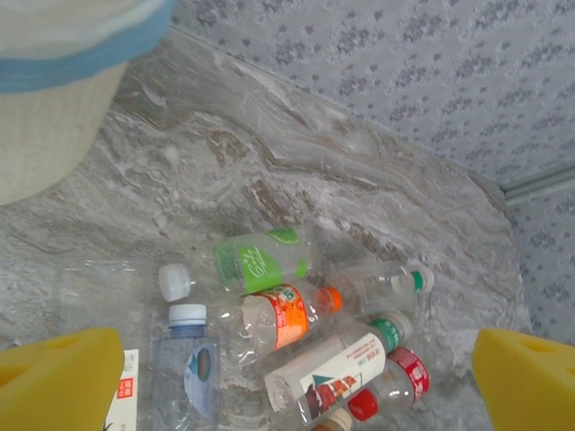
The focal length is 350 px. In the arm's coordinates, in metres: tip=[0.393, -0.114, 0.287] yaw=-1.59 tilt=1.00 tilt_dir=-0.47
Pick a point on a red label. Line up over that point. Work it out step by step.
Red label: pixel (402, 355)
Where the gripper would land: (133, 361)
Offset right in the picture ≈ 0.302 m
Offset up in the picture ≈ 0.010 m
Picture right, in the arm's axes = (cos(yaw), sin(yaw)) = (cos(-1.59), sin(-1.59)) = (-0.019, -1.000)
Picture up, in the arm's axes = (-sin(yaw), cos(yaw)) = (1.000, -0.019)
Move = offset right * picture right + offset up * picture up = 0.302 * (-0.019, -1.000) + 0.010 * (1.000, -0.019) = (0.004, -0.302) m
Goal = tip + move = (0.393, -0.114) + (0.004, -0.302) = (0.397, -0.416) m
Length of the move = sqrt(0.004^2 + (-0.302)^2) = 0.302 m
Lined up already (within 0.02 m)? 0.302 >= 0.02, so no
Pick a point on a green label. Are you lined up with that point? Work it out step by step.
Green label: pixel (386, 327)
Where the gripper would land: (133, 361)
Offset right in the picture ≈ 0.280 m
Offset up in the picture ≈ 0.040 m
Picture right, in the arm's axes = (cos(yaw), sin(yaw)) = (cos(-1.59), sin(-1.59)) = (-0.019, -1.000)
Picture up, in the arm's axes = (-sin(yaw), cos(yaw)) = (1.000, -0.019)
Move = offset right * picture right + offset up * picture up = 0.280 * (-0.019, -1.000) + 0.040 * (1.000, -0.019) = (0.035, -0.281) m
Goal = tip + move = (0.393, -0.114) + (0.035, -0.281) = (0.428, -0.395) m
Length of the move = sqrt(0.035^2 + (-0.281)^2) = 0.283 m
Lined up (within 0.02 m)? 0.283 >= 0.02, so no
